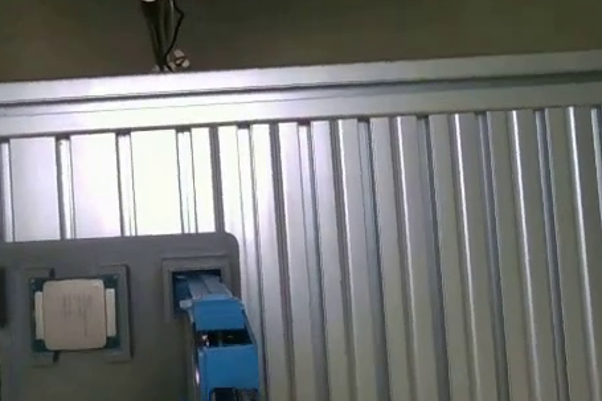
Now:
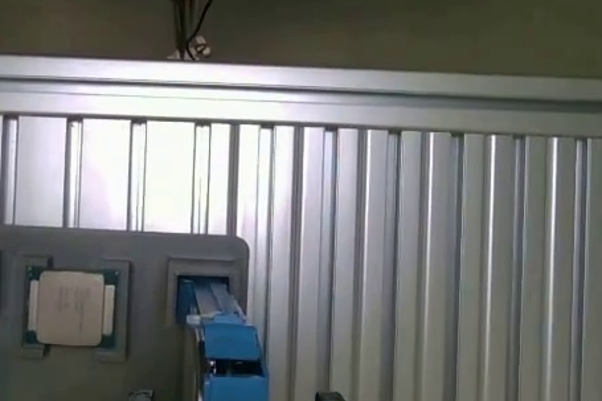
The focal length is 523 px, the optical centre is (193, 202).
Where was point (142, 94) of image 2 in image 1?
[123, 107]
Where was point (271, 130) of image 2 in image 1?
[248, 129]
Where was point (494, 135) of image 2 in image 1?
[457, 114]
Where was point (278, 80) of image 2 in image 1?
[249, 82]
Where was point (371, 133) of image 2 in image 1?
[341, 122]
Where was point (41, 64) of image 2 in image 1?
[26, 88]
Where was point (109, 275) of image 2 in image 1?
[108, 280]
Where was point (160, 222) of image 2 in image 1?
[153, 226]
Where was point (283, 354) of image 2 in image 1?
[280, 338]
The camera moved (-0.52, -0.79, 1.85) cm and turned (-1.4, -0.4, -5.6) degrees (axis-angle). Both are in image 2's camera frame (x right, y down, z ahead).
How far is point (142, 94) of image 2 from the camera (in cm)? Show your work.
In image 1: (123, 107)
Lens distortion: small
Without the rotation = (123, 107) rotated by (1.4, 0.4, 5.6) degrees = (137, 88)
Shift in y = 88 - 94 = -6 px, too small to triangulate
Depth ≈ 32.0 cm
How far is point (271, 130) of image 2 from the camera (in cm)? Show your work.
In image 1: (248, 129)
Lens distortion: small
Without the rotation = (248, 129) rotated by (1.4, 0.4, 5.6) degrees = (259, 122)
Shift in x = 259 - 271 = -12 px
Pixels from centre = 259 - 193 = 66 px
Depth = (focal length × move right - pixels from centre × move ahead) / shift = (523 × (-0.52) - 66 × 1.85) / (-12) = (-271.96 - 122.1) / (-12) = -394.06 / (-12) = 32.8 cm
